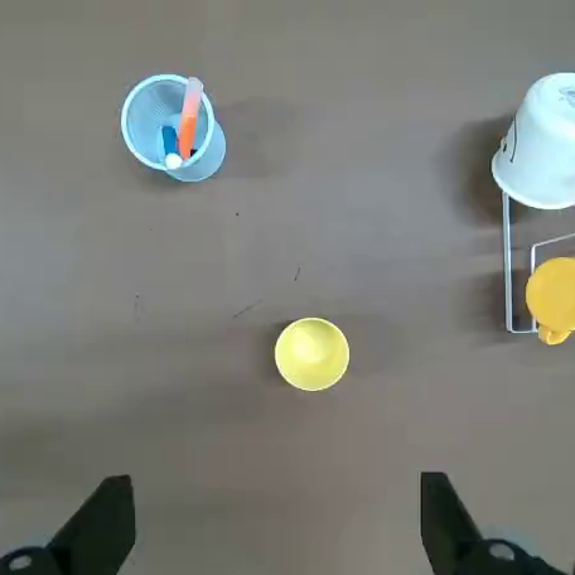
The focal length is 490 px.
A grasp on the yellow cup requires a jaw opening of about 0.079 meters.
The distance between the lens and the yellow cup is 0.557 meters.
